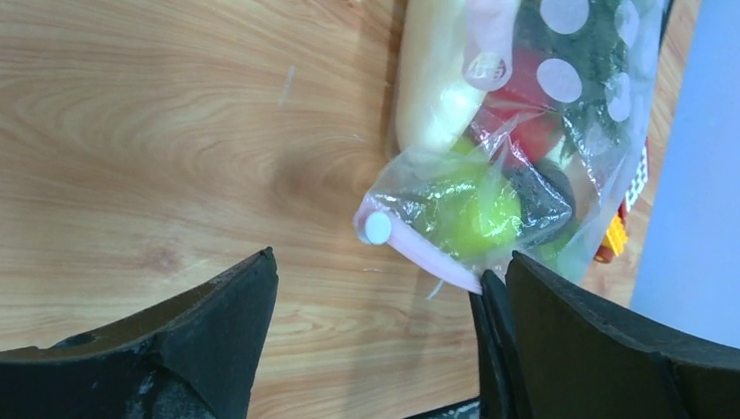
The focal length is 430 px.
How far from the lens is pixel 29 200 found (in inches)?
6.53

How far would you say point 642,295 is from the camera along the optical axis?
2.474 feet

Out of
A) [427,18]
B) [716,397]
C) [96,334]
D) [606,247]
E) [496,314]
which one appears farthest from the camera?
[606,247]

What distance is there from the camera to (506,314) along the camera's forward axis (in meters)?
0.25

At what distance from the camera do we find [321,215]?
254 mm

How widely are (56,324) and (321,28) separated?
0.600 ft

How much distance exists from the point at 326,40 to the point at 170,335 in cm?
19.4

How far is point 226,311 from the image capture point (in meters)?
0.10

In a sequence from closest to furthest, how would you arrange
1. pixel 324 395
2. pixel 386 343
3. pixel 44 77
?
pixel 44 77 < pixel 324 395 < pixel 386 343

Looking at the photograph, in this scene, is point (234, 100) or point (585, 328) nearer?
point (585, 328)

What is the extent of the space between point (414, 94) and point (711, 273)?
0.73 meters

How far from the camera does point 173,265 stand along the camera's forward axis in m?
0.20

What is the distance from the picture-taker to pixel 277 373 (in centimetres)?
25.3

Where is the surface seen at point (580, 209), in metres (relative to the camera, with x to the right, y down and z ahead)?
(0.131, 0.000, 0.259)

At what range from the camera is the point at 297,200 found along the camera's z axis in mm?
241

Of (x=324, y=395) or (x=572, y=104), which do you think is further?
(x=324, y=395)

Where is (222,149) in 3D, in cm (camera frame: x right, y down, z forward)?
(-7.0, -2.9, 20.9)

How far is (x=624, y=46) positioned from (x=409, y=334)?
23.8 cm

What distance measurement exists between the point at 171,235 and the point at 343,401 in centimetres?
16.7

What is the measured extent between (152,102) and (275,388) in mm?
169

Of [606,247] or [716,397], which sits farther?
[606,247]

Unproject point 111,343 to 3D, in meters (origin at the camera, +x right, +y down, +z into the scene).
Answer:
(-0.043, 0.022, 0.074)

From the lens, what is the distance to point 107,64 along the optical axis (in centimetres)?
17.4
